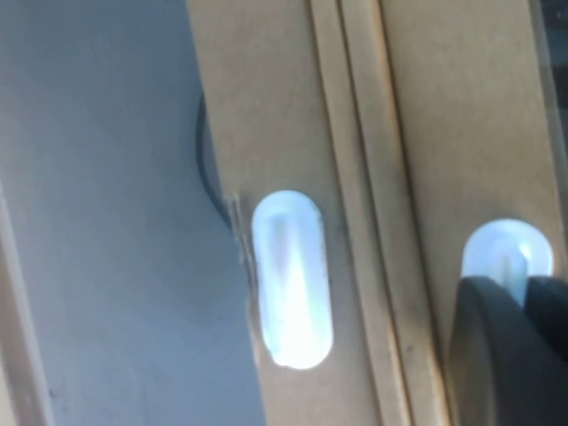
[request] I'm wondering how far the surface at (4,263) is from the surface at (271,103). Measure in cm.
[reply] 9.7
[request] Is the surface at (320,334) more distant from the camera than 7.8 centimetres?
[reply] yep
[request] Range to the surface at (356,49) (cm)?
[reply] 12.5
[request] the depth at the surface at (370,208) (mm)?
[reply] 129
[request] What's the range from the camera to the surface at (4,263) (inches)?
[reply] 7.0
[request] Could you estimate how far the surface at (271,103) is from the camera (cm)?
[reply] 13.3
